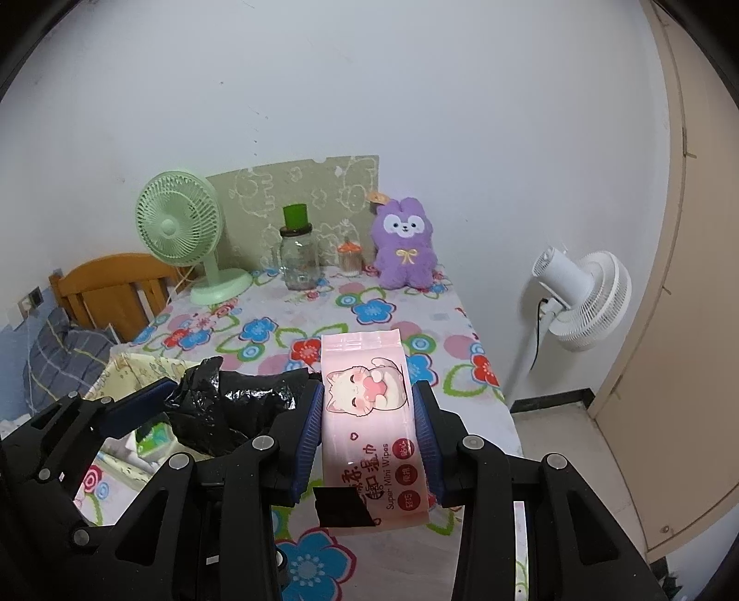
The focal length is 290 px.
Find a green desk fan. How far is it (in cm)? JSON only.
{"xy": [178, 211], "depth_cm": 43.4}
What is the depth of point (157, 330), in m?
0.511
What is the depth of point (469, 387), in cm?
36.3
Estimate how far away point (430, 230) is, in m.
0.618
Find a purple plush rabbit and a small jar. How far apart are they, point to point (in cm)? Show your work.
Purple plush rabbit: at (401, 228), depth ≈ 59.2 cm
Small jar: at (350, 253), depth ≈ 62.8 cm
Gap across the image ≈ 12.2 cm
Depth gap = 62.8 − 59.2 = 3.6 cm
Total distance = √(gap across the image² + depth gap²) = √(12.2² + 3.6²) = 12.7 cm
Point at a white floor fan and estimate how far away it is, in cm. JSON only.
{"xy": [591, 289], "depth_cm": 53.7}
